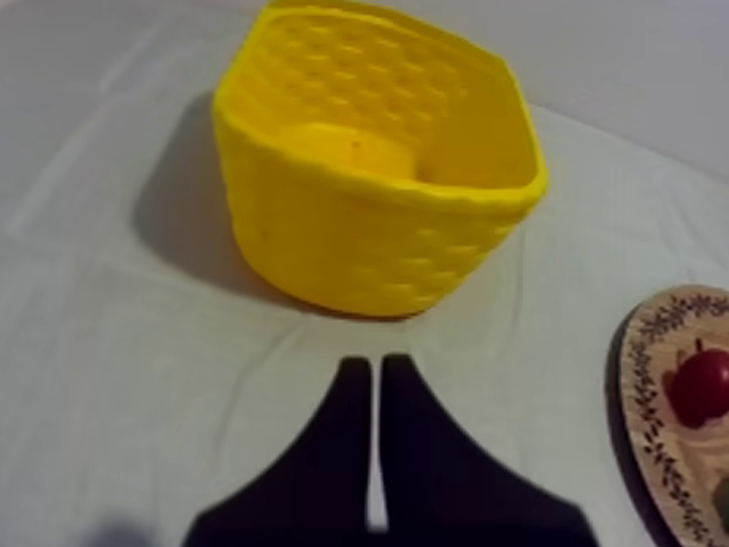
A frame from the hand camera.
[request] How wide is the yellow basket, so I know how far to open the claw, in cm? Format: JSON
[reply] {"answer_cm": 18}
[request] Can you tell how far the yellow basket is from the camera, in cm? Format: JSON
[reply] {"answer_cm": 51}
